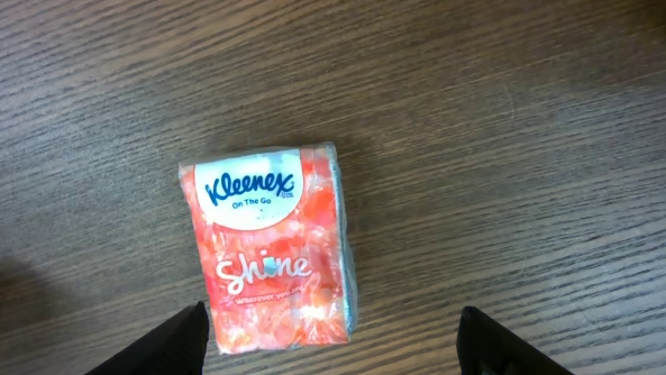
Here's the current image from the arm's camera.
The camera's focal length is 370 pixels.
Q: What distance separates the spot at pixel (139, 146) from the camera?
Options: 147 mm | 276 mm
A: 147 mm
Q: What distance separates the spot at pixel (191, 35) from the camera?
Options: 597 mm | 139 mm | 1236 mm | 288 mm
A: 139 mm
Q: What distance separates the tissue pack near (271, 253) from the camera?
Options: 65 mm | 248 mm | 127 mm | 484 mm
A: 127 mm
Q: What distance separates the spot at pixel (202, 185) from the camera?
Options: 122 mm | 66 mm
A: 122 mm
